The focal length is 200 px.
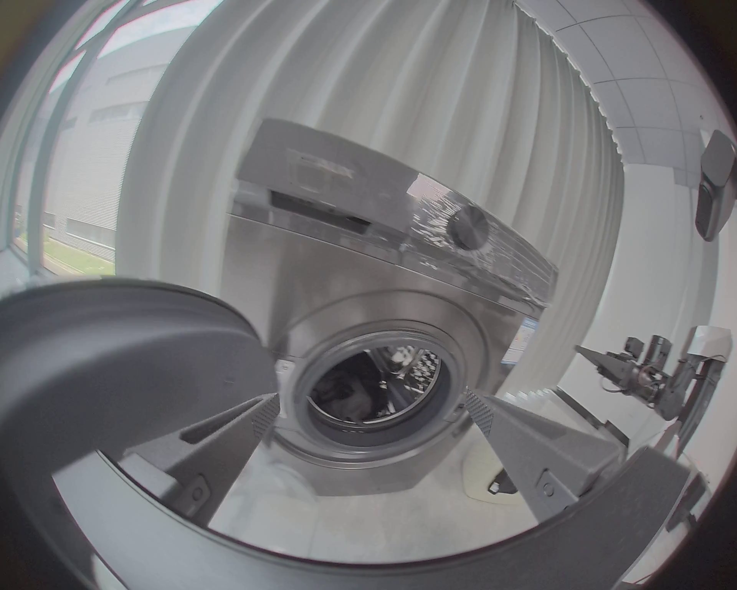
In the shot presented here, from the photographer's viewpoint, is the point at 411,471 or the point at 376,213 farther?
the point at 411,471

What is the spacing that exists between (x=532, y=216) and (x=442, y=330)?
95.6cm

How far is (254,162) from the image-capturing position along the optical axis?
174 mm

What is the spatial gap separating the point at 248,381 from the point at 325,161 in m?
0.249

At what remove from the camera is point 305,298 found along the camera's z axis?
244mm

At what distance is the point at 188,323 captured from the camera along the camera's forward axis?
10.6 centimetres

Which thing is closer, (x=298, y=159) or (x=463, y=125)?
(x=298, y=159)

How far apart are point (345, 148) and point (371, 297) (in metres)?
0.185

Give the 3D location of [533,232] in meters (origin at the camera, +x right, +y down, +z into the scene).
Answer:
(0.830, -0.311, 0.793)

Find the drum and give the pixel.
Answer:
(374,384)

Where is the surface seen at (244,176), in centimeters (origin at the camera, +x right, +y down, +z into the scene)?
(-13.3, -12.7, 17.5)

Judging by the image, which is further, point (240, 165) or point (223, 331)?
point (240, 165)

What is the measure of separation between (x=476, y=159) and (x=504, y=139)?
0.254 metres

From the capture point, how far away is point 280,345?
0.263 meters

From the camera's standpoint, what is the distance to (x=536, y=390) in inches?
55.20

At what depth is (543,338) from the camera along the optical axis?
3.749 feet

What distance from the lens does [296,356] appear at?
27.7cm

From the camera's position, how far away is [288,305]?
0.797ft
